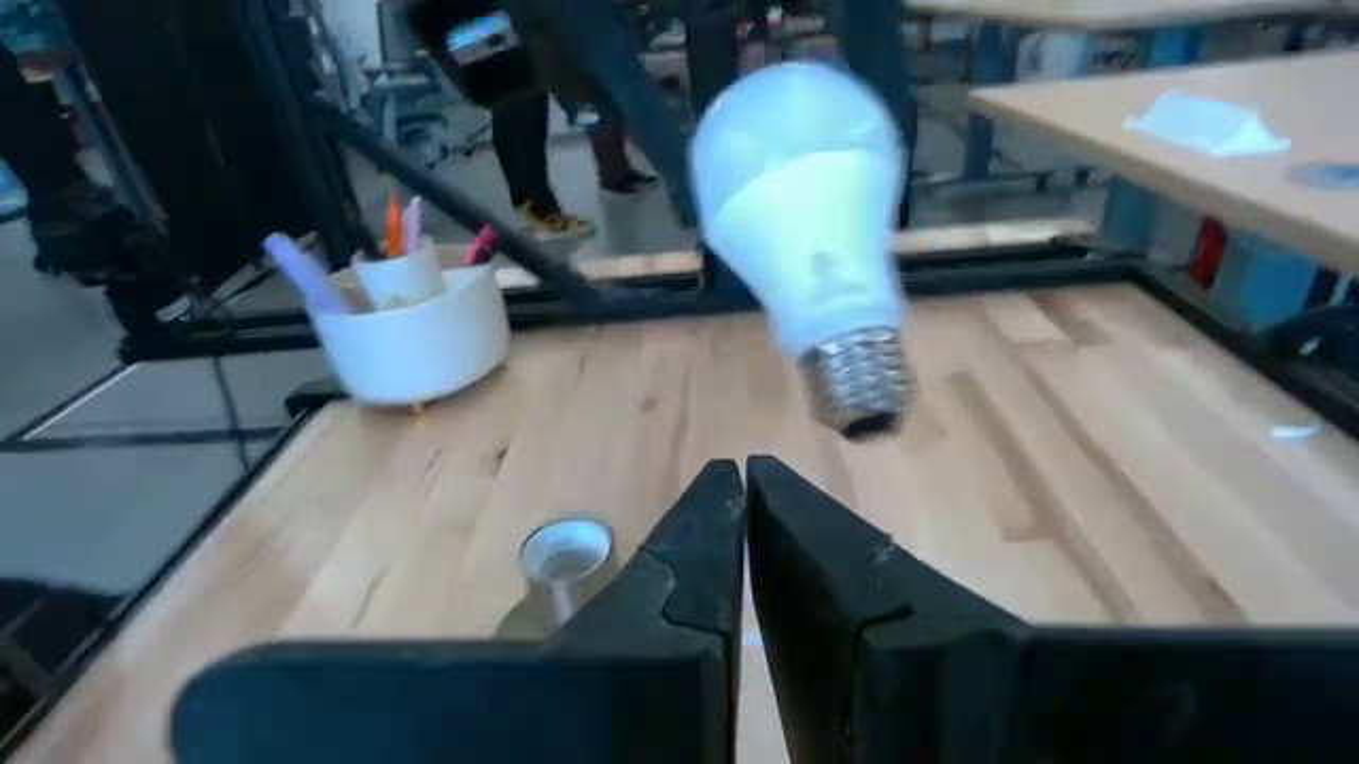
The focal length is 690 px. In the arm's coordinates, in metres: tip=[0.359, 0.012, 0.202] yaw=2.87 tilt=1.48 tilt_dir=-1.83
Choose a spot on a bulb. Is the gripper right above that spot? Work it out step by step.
Bulb: at (797, 181)
Going straight down, the gripper lands: below the picture
Offset right in the picture ≈ 0.019 m
Offset up in the picture ≈ 0.073 m
Picture right, in the arm's axes = (cos(yaw), sin(yaw)) = (cos(2.87), sin(2.87)) = (-0.963, 0.268)
Picture up, in the arm's axes = (-sin(yaw), cos(yaw)) = (-0.268, -0.963)
Move = offset right × picture right + offset up × picture up = 0.019 × (-0.963, 0.268) + 0.073 × (-0.268, -0.963) = (-0.038, -0.065) m
Target = tip + move = (0.359, 0.012) + (-0.038, -0.065) = (0.321, -0.053) m
Length of the move = √((-0.038)² + (-0.065)²) = 0.075 m
Lined up (within 0.02 m)? 0.075 ≥ 0.02, so no
